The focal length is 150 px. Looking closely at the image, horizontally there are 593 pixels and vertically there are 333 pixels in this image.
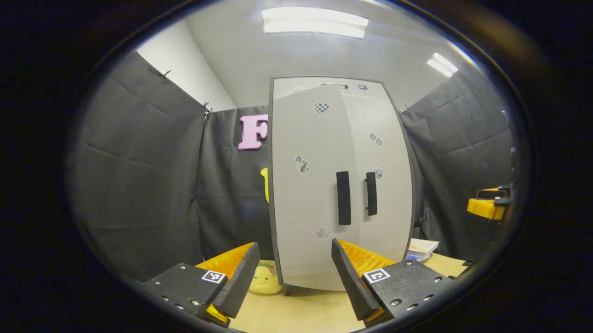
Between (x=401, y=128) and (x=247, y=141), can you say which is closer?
(x=401, y=128)

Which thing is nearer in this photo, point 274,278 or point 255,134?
point 274,278

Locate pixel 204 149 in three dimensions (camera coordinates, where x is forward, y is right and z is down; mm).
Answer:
(1229, -874, -206)

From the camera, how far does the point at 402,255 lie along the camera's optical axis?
0.460m

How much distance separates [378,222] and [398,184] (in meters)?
0.201

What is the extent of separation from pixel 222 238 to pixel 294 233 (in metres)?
0.919

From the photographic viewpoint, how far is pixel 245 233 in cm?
106.5

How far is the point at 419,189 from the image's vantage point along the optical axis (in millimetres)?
1031

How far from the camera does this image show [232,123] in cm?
135.4

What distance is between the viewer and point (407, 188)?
1.689 feet

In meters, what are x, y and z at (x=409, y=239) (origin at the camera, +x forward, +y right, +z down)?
(0.479, 0.555, 0.392)

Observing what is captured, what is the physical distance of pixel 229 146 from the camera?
1279 millimetres

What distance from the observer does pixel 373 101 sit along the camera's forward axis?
0.587 meters

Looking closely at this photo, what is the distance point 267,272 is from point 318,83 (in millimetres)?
1112

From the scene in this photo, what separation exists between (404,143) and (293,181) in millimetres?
541

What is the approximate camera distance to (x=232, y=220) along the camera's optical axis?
1.081 m

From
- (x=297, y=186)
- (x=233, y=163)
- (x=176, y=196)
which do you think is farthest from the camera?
(x=233, y=163)
